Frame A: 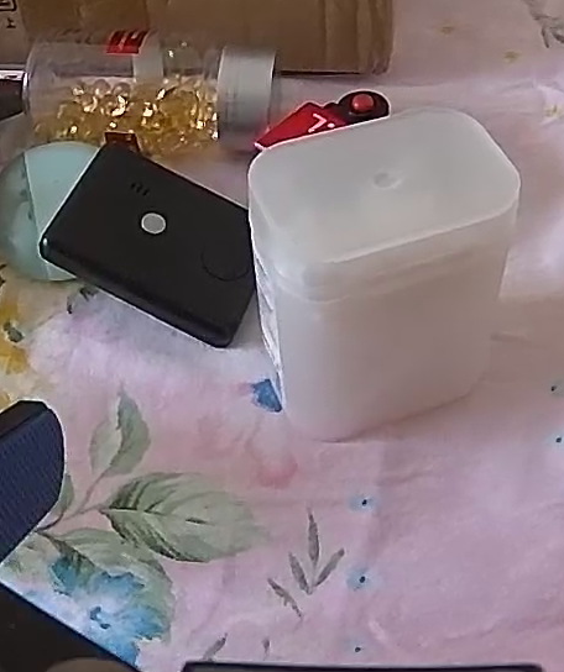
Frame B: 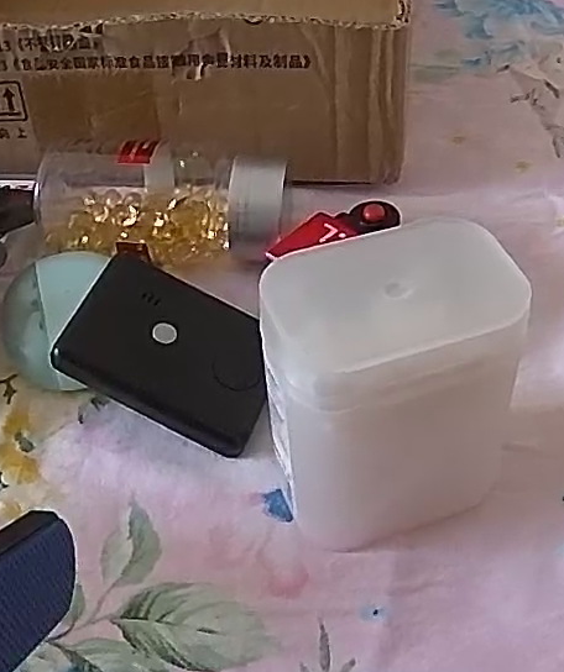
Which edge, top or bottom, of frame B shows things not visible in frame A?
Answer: top
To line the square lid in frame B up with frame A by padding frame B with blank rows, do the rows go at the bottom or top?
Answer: bottom
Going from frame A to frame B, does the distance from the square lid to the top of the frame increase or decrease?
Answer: increase
